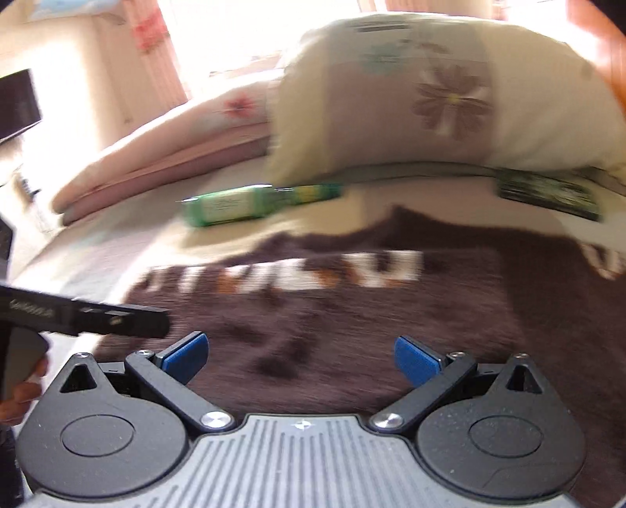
Along the optical axis, the point at 286,238 is offset behind the point at 202,306 by 65 millimetres.
The point at 351,204 appears at a camera distance of 369 millimetres.
From the camera's viewpoint, the farther of the point at 349,355 and the point at 165,398 is the point at 349,355.
